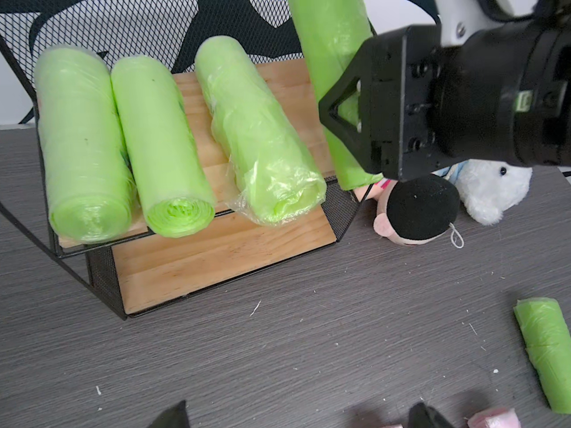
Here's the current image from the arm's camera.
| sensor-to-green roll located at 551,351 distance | 392 mm |
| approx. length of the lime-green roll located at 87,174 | 141 mm |
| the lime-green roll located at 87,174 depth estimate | 186 mm |
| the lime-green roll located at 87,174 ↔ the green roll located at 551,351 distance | 535 mm |
